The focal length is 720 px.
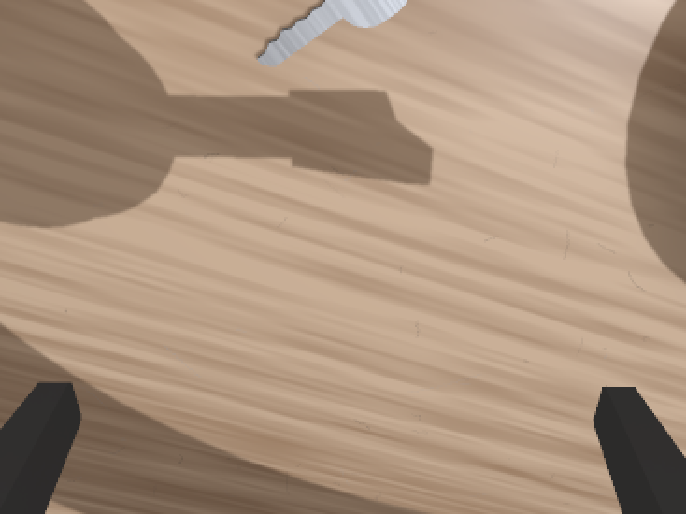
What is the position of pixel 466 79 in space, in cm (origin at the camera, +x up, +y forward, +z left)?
(5.0, 20.2, -3.5)

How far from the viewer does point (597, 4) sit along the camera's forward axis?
0.623 ft

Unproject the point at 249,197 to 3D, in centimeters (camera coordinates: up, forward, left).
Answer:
(1.8, 22.5, 2.9)

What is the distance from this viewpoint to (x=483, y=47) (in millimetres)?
197

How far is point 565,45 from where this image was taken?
0.196m

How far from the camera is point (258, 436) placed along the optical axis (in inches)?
11.35

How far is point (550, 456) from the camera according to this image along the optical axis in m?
0.294

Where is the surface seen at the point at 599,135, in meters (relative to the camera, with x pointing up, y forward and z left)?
(0.036, 0.211, -0.076)

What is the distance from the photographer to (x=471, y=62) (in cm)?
19.9

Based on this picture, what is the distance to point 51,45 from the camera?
0.652 ft

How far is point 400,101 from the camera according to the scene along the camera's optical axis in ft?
0.677

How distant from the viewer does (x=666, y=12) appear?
191mm
